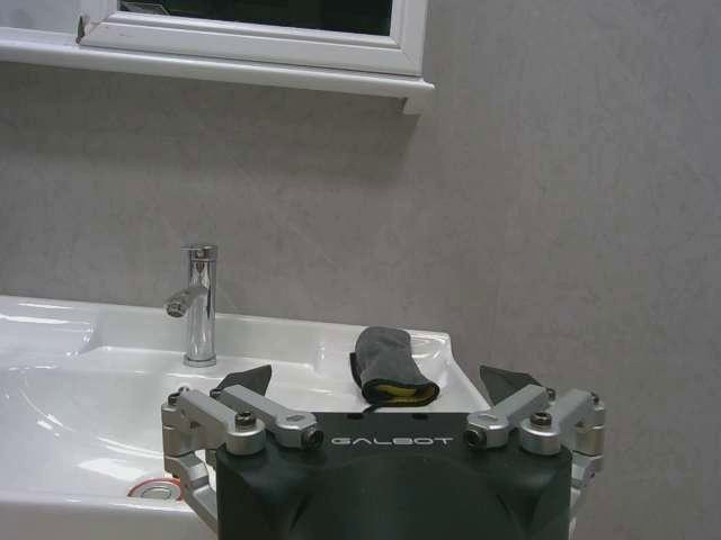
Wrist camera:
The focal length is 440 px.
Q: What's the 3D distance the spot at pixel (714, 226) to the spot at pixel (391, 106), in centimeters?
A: About 58 centimeters
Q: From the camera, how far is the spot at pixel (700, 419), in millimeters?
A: About 766 millimeters
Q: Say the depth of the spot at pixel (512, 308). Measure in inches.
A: About 29 inches
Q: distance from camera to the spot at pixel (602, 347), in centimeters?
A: About 75 centimeters
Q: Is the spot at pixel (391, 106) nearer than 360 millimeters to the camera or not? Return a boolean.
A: False
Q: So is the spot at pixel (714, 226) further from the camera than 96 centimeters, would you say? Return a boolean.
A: False
